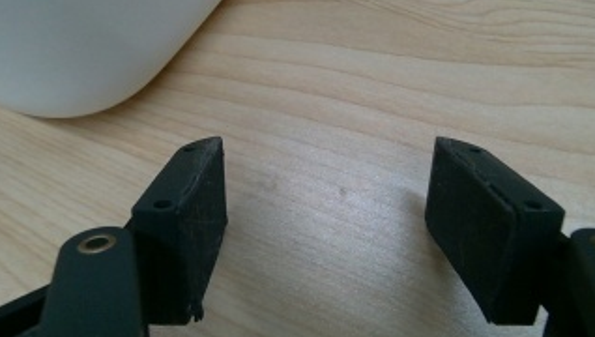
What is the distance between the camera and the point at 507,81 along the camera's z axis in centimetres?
12.9

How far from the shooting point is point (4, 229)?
11.0 cm

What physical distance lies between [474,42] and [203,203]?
111 millimetres

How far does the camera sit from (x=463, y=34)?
0.139 m

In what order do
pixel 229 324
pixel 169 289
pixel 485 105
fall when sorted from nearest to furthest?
pixel 169 289, pixel 229 324, pixel 485 105

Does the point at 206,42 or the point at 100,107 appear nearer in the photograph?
the point at 100,107

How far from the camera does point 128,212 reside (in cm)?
11.1

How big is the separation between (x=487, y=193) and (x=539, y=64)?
0.084 metres

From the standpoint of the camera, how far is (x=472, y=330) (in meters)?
0.096

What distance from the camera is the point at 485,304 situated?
74 millimetres

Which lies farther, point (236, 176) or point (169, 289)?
point (236, 176)

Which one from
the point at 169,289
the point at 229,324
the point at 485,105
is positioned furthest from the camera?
the point at 485,105

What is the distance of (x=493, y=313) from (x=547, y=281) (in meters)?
0.011

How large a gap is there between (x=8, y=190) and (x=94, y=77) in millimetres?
42

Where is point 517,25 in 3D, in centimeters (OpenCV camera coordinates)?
(7.7, -5.0, 14.1)

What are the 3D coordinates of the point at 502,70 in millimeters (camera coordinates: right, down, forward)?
(67, -32, 131)

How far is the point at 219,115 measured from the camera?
12.6 cm

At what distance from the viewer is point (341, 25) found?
143mm

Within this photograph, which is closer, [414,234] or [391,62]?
[414,234]

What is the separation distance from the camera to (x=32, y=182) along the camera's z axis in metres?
0.116

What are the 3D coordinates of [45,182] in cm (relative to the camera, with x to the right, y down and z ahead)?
(-7.2, 0.4, 11.6)

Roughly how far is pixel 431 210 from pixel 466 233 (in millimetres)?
26

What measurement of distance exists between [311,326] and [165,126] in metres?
0.072
